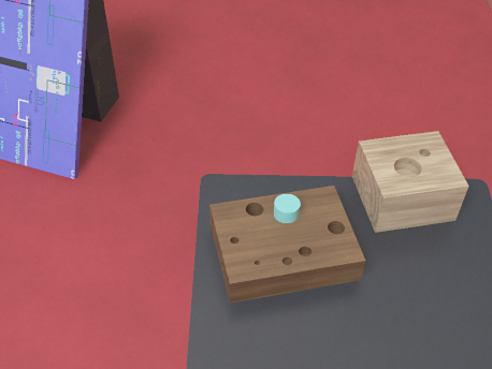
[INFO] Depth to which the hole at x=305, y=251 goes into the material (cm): 0.9 centimeters
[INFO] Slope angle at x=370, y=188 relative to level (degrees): 90 degrees
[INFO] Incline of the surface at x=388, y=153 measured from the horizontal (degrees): 0 degrees
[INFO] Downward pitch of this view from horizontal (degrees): 46 degrees
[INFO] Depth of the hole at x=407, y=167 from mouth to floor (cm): 1.4 centimeters
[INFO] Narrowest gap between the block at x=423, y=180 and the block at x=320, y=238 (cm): 2.9 centimeters
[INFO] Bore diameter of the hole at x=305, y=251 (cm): 1.1 centimeters
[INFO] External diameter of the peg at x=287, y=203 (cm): 2.1 centimeters
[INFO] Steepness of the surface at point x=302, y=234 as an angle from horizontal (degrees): 0 degrees
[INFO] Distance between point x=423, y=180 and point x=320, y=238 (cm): 10.3 centimeters
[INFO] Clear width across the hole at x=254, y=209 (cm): 1.5 centimeters
